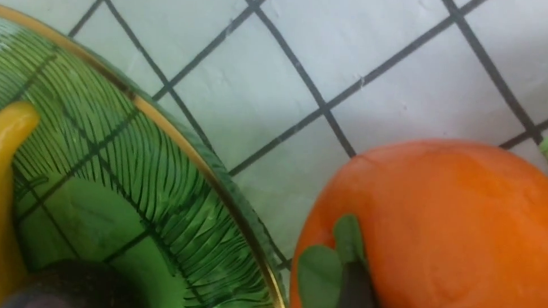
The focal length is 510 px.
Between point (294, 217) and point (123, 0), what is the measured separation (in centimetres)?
9.7

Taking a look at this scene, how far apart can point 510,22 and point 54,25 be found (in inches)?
6.40

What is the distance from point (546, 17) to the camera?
13.1 cm

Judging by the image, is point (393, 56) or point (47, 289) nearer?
point (393, 56)

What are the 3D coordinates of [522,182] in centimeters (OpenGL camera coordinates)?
(4.5, -0.5, -9.2)

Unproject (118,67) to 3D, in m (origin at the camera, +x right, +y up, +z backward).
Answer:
(-0.058, 0.032, -0.196)

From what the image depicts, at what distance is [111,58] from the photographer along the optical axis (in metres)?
0.196

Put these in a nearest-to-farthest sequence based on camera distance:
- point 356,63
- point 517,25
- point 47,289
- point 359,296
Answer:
point 359,296
point 517,25
point 356,63
point 47,289

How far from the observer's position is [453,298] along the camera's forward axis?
0.270 ft

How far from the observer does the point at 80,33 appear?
199 millimetres

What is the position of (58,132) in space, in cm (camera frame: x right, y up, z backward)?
(-8.9, 0.9, -21.8)

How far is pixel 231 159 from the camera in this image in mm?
186

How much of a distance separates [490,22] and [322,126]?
58 mm

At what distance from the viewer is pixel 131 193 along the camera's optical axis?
211 millimetres

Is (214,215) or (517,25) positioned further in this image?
(214,215)

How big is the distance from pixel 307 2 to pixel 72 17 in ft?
0.312

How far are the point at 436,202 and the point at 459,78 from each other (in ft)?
0.213

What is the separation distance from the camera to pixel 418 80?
0.150 metres

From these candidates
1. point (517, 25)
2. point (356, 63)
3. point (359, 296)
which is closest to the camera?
point (359, 296)

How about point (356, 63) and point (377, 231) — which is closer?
point (377, 231)

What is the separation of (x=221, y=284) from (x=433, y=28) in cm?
12.4

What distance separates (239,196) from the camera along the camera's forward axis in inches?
7.20

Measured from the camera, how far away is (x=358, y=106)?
0.524 ft
